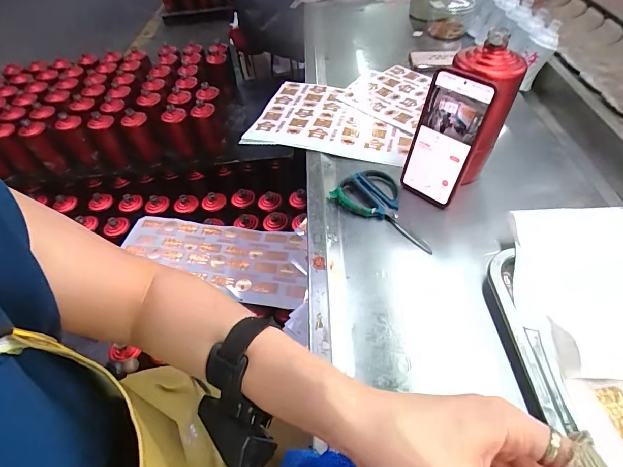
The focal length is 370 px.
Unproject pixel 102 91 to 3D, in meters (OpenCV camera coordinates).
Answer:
(-0.745, -0.506, 1.306)

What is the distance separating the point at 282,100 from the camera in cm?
70.8

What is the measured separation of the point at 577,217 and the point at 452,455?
39.3 centimetres

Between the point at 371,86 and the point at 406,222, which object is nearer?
the point at 406,222

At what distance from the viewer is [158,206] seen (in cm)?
118.0

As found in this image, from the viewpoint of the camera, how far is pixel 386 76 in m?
0.795

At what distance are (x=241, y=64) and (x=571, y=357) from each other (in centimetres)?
165.3

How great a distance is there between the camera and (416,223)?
0.525 meters

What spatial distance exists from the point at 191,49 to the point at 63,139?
1.843 ft

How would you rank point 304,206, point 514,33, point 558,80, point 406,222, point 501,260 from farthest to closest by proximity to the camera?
point 304,206 → point 514,33 → point 558,80 → point 406,222 → point 501,260

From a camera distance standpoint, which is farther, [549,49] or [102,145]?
[102,145]

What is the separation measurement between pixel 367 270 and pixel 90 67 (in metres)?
1.430

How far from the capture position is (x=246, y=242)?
1012 mm

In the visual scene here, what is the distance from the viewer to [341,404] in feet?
0.685

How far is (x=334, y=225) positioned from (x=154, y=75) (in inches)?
48.57

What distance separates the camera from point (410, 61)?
0.820m

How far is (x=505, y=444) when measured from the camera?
19.6 cm

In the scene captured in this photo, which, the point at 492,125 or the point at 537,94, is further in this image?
the point at 537,94

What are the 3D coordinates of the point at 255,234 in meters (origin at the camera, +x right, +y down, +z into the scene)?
(-0.158, 0.004, 1.033)

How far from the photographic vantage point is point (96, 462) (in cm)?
19.8

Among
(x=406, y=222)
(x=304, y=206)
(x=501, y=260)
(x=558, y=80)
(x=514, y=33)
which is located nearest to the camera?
(x=501, y=260)

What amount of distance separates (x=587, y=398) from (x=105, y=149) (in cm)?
132.9

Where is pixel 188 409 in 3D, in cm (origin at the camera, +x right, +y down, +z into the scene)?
(-14.0, 20.1, 41.8)
